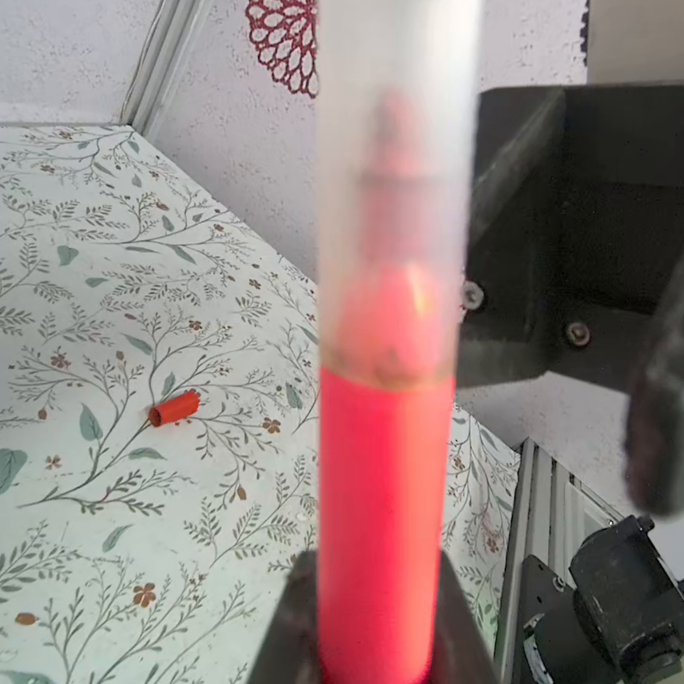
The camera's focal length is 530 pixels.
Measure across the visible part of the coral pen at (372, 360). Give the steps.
Actual size ≈ 1.5 cm
Endpoints: (321, 359), (455, 362)
Size in the image = √((455 - 321)² + (362 - 359)²) = 134 px
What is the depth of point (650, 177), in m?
0.116
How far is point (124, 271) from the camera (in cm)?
53.9
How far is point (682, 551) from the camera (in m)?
0.384
